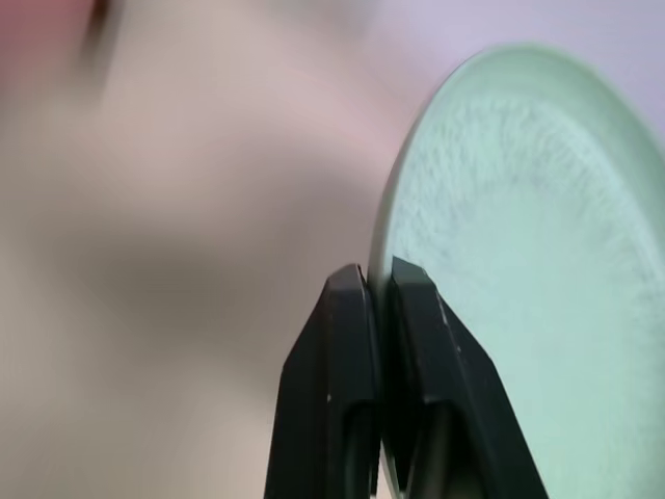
Q1. Give the depth of the green plate at <521, 269> relative to the camera. Measure in centimeters. A rough figure will do. Don't use digits.
A1. Fourteen centimetres

Q2. What's the distance from my viewpoint to the spot at <639, 234> (centimeters)? A rough figure will do. Don't use digits.
A2. Nineteen centimetres

Q3. Is the spot at <594, 464> out past 5.9 centimetres from the camera? Return a boolean.
A3. True

Q4. Estimate how far from the lens the spot at <447, 347> is. Measure in centimeters. A rough figure will do. Don't use digits.
A4. Seven centimetres

Q5. What's the range from the camera to the spot at <533, 127> (centimeters)? A rough figure will do. Don't use digits.
A5. Sixteen centimetres

Q6. how far away is the spot at <554, 250> from the camera in this shot
Measure in centimeters. A rough figure will do. Don't use digits.
A6. Fifteen centimetres

Q7. hey which is further back, the spot at <538, 131> or the spot at <413, 368>
A7. The spot at <538, 131>

